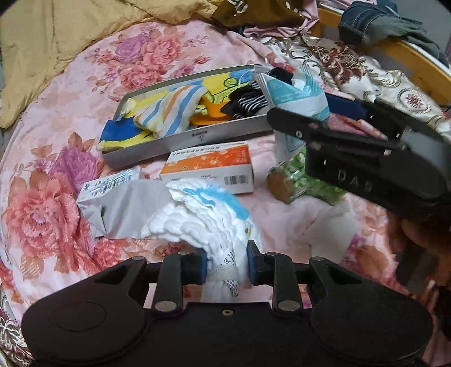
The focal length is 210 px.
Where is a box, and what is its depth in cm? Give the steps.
Pixel: (209, 166)
Endpoints: (160, 174), (252, 167)
Size in pixels = √((252 − 160)² + (174 − 167)²) = 92 px
Actual size ≈ 12.5 cm
Distance = focal length × actual size ÷ size in pixels = 210 × 12.5 ÷ 92 = 28.5 cm
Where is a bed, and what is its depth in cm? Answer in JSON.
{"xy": [70, 93], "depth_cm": 44.4}
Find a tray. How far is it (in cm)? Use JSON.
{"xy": [197, 138], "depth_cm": 31.9}
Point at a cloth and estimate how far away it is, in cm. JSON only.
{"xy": [132, 209], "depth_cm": 25.4}
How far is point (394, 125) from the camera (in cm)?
12.9
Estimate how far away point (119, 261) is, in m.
0.238
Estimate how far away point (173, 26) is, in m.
0.556
